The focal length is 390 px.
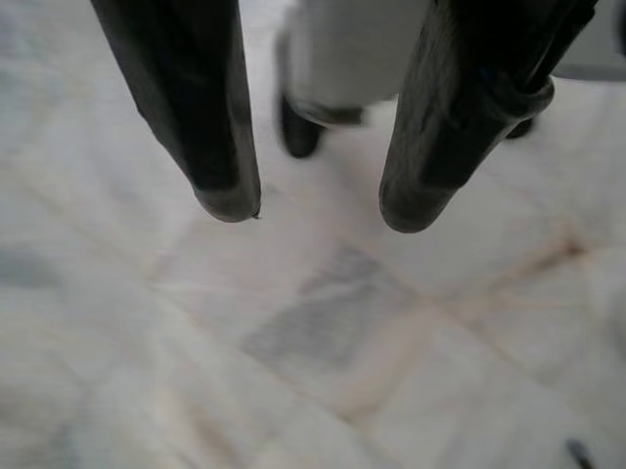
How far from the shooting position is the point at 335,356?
646 millimetres

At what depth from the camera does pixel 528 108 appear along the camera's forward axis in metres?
0.077

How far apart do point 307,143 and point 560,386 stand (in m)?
0.713

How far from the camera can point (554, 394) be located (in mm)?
801

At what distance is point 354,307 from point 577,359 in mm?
518

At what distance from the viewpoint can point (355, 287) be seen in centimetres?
63.6

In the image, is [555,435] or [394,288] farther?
[555,435]

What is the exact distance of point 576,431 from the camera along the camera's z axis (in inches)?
31.96

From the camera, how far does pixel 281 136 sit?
1.981 ft

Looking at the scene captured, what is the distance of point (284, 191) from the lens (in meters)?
0.617

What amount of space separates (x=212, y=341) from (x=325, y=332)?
0.602 feet

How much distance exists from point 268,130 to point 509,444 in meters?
0.774

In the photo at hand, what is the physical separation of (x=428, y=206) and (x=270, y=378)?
0.613 metres

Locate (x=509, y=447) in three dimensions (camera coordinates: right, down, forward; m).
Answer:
(0.400, 0.427, 0.798)

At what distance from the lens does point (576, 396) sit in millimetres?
807

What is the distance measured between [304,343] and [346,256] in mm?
157

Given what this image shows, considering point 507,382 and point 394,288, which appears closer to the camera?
point 394,288

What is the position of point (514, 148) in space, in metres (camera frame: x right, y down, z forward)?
(0.331, -0.151, 0.646)

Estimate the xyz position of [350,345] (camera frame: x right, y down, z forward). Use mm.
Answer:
(61, 174, 646)

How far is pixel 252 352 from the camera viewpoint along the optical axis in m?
0.639
